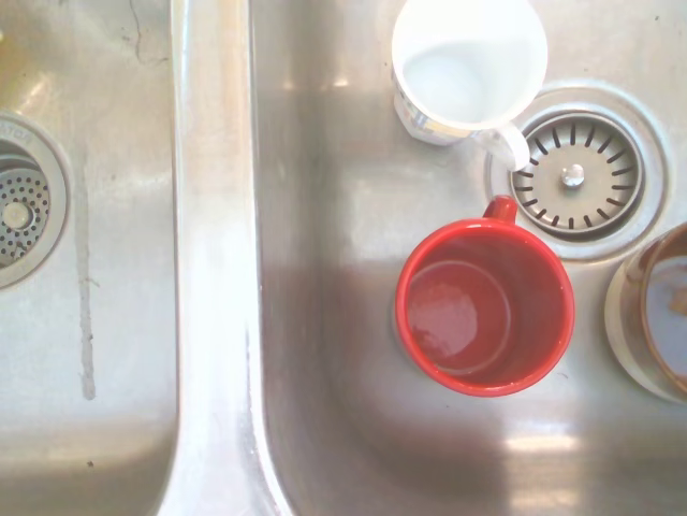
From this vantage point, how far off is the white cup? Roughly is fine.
406 millimeters
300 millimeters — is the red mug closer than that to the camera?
no
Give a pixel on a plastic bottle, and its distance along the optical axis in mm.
no plastic bottle in view
